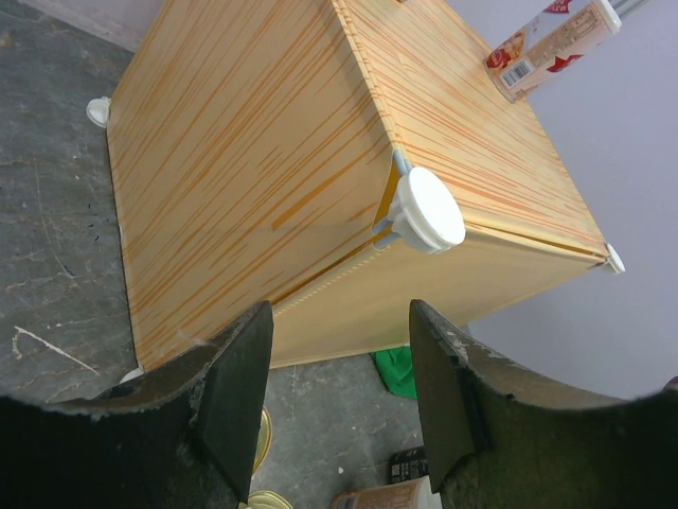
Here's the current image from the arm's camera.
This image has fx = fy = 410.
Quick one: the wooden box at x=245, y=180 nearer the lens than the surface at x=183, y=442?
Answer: no
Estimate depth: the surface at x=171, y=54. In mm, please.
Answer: 346 mm
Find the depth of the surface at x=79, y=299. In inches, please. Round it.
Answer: 14 in
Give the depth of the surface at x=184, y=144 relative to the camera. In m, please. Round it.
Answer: 0.32 m
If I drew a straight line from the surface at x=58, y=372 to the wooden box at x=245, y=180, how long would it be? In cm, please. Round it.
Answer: 22 cm
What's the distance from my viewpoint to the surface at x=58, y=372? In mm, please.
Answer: 314 mm
